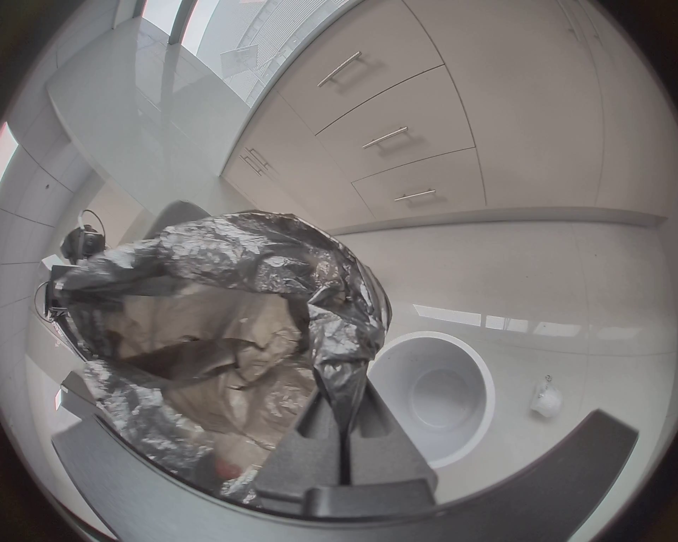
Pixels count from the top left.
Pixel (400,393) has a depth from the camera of 16 inches.
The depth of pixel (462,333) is 18 inches.
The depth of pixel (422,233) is 30 inches.
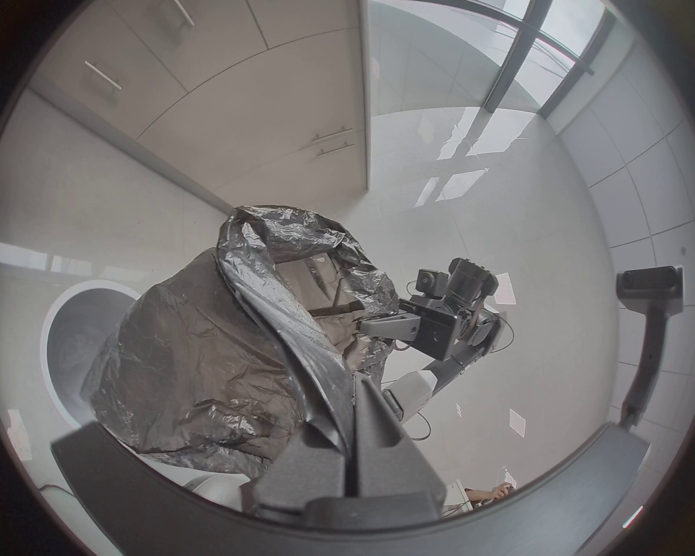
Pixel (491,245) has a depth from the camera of 35 inches.
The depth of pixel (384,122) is 41 inches.
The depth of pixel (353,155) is 28 inches.
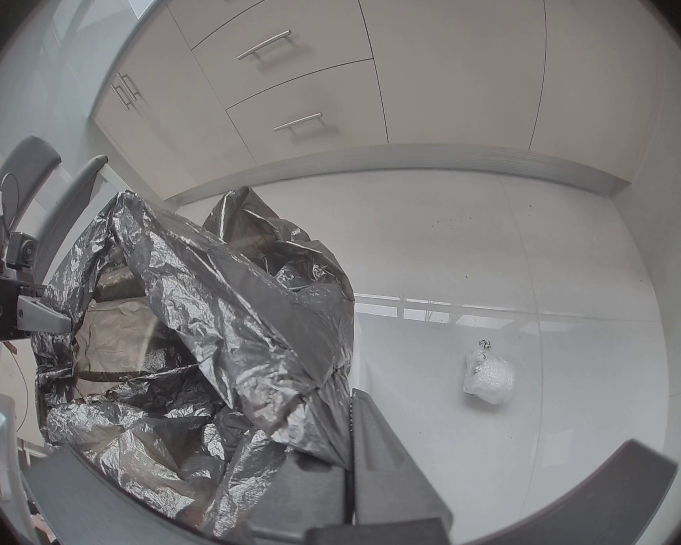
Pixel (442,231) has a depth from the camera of 17 inches.
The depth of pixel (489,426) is 9 inches.
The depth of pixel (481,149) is 18 inches.
